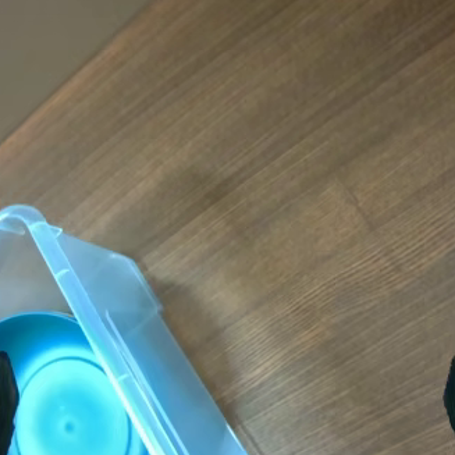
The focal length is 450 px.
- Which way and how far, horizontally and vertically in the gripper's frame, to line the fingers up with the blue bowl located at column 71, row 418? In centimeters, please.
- Shift 14.6cm to the left and 24.7cm down.
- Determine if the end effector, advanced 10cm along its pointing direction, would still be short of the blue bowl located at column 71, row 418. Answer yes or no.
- Yes
